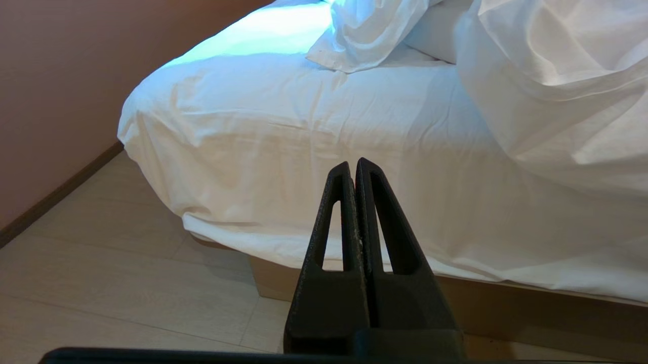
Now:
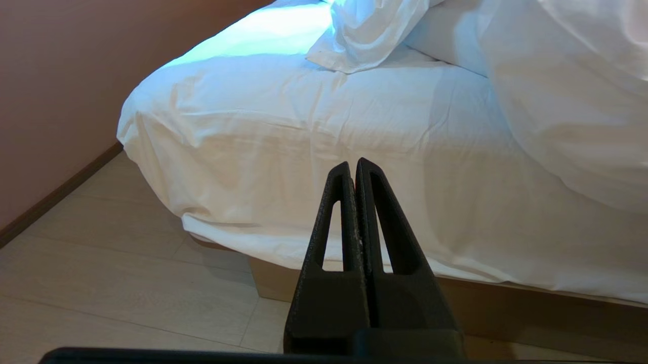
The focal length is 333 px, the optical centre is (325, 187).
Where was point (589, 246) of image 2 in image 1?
[588, 245]
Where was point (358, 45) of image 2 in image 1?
[358, 45]
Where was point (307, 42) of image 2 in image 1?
[307, 41]
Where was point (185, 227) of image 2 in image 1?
[186, 226]
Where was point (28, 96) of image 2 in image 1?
[29, 96]
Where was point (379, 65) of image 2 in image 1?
[379, 65]
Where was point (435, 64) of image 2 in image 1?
[435, 63]
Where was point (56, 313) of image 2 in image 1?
[56, 312]
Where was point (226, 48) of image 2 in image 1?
[227, 47]
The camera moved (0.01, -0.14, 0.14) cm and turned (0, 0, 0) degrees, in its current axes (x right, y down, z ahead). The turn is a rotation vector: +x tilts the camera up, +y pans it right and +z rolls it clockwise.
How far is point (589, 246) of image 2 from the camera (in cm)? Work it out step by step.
In image 1: (588, 245)
Lens distortion: small
Corrected for the turn = (588, 245) rotated by (0, 0, 0) degrees = (588, 245)
Parallax in x = 588 - 589 = -1 px, too small to triangulate
Estimated depth ≈ 45.2 cm
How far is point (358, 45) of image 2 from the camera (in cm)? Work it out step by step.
In image 1: (358, 45)
Lens distortion: small
Corrected for the turn = (358, 45) rotated by (0, 0, 0) degrees = (358, 45)
Parallax in x = 358 - 358 = 0 px, too small to triangulate
Estimated depth ≈ 51.5 cm
